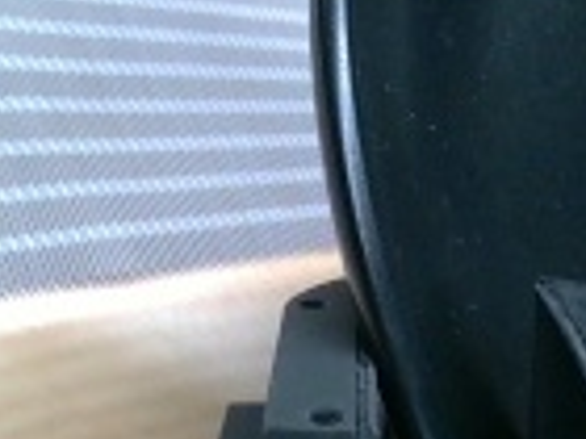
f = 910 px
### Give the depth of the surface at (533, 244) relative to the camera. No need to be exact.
150mm

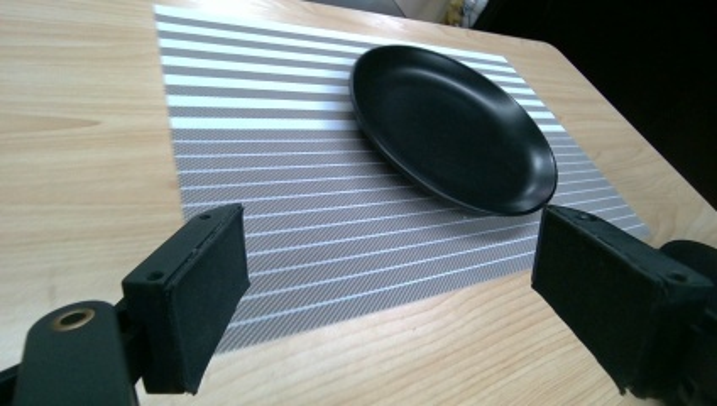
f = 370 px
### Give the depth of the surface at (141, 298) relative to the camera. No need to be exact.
62mm

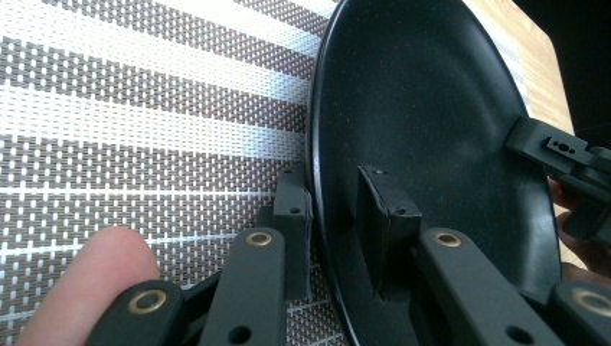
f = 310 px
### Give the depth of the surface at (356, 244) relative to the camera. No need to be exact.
100mm

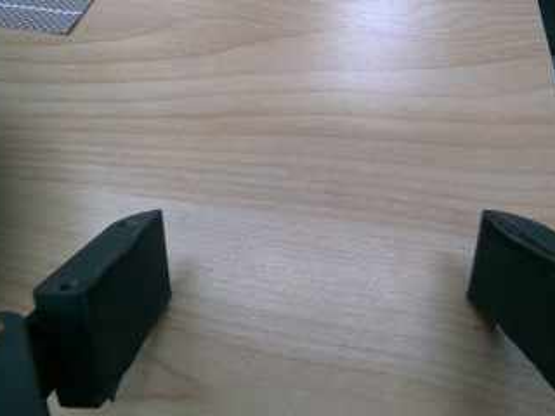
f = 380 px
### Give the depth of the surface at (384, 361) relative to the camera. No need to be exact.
93mm

